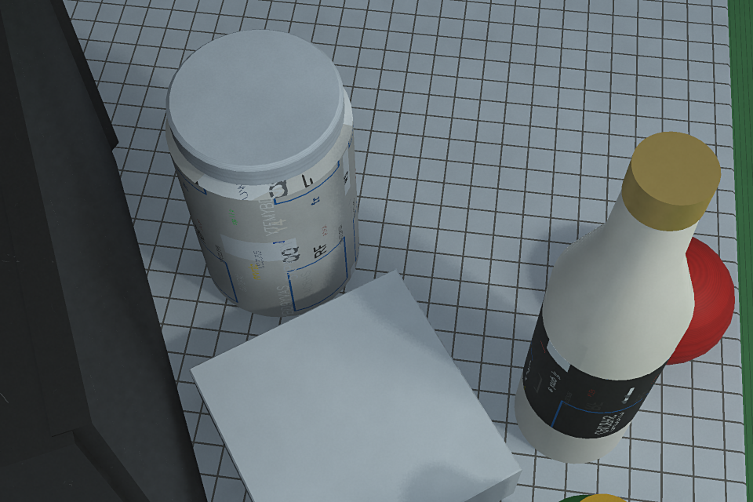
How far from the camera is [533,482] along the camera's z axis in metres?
0.529

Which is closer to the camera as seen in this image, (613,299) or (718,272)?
(613,299)

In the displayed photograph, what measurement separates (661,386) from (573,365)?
139 mm

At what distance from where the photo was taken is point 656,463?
534mm

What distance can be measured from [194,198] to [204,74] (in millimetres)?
59

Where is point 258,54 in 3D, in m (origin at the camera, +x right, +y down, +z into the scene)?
(-0.055, -0.092, 0.479)

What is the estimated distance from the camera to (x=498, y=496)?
0.515 m

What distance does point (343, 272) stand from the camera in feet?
1.854

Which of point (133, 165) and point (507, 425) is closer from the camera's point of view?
point (507, 425)

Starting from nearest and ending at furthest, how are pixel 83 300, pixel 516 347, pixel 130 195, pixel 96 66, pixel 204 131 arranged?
pixel 83 300, pixel 204 131, pixel 516 347, pixel 130 195, pixel 96 66

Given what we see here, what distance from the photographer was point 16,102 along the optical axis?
0.296 meters

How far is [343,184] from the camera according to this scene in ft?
1.629

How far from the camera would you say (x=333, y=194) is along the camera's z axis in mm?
491

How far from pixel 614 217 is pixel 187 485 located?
0.700 ft

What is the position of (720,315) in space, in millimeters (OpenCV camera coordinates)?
(173, 33, 516)

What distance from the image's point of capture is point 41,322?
262 mm

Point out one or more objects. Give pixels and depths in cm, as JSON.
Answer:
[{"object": "bottle", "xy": [616, 305], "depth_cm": 39.7}]

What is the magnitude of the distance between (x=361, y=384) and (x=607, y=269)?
0.165 metres
